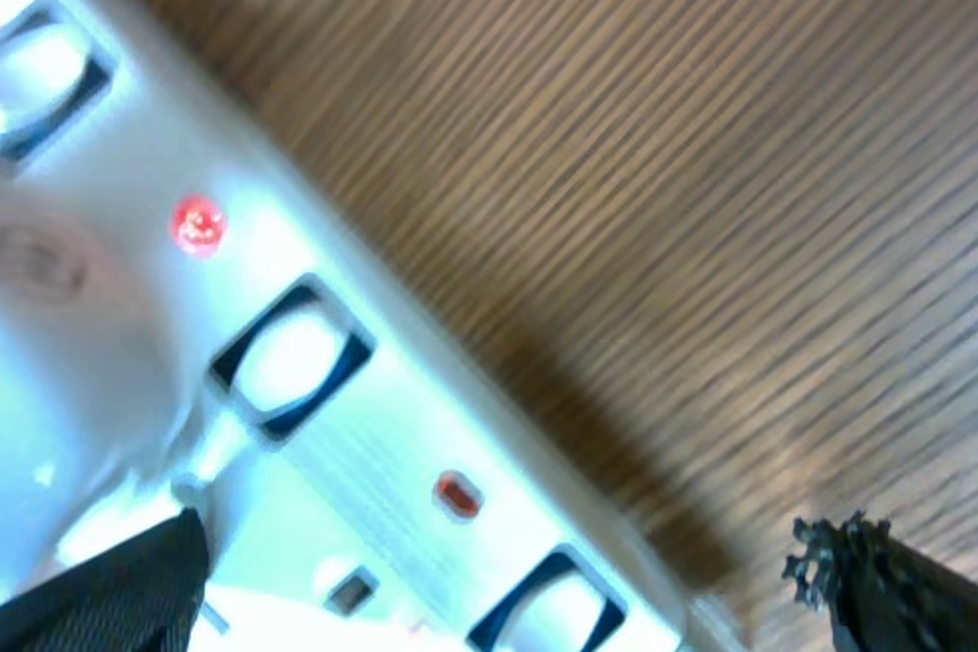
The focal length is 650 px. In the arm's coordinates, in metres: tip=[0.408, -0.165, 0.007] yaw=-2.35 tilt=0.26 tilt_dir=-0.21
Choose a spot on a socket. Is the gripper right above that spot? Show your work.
Socket: pixel (344, 456)
Where the gripper would land: (517, 551)
Gap right in the image ≈ -0.025 m
Gap up in the image ≈ 0.014 m
Image right, in the arm's axes = (cos(yaw), sin(yaw)) = (cos(-2.35), sin(-2.35)) = (-0.703, -0.711)
Image up, in the arm's axes = (-sin(yaw), cos(yaw)) = (0.711, -0.703)
Move = gap right × image right + gap up × image up = -0.025 × (-0.703, -0.711) + 0.014 × (0.711, -0.703) = (0.028, 0.008) m
New position = tip + move = (0.408, -0.165) + (0.028, 0.008) = (0.436, -0.157) m
Distance to move = √(0.028² + 0.008²) = 0.029 m
Lined up (within 0.02 m)? 0.029 ≥ 0.02, so no
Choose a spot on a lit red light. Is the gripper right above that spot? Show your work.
Lit red light: pixel (197, 223)
Where the gripper would land: (517, 551)
Gap right in the image ≈ -0.046 m
Gap up in the image ≈ 0.047 m
Image right, in the arm's axes = (cos(yaw), sin(yaw)) = (cos(-2.35), sin(-2.35)) = (-0.703, -0.711)
Image up, in the arm's axes = (-sin(yaw), cos(yaw)) = (0.711, -0.703)
Move = gap right × image right + gap up × image up = -0.046 × (-0.703, -0.711) + 0.047 × (0.711, -0.703) = (0.066, 0.000) m
New position = tip + move = (0.408, -0.165) + (0.066, 0.000) = (0.474, -0.165) m
Distance to move = √(0.066² + 0.000²) = 0.066 m
Lined up (within 0.02 m)? 0.066 ≥ 0.02, so no
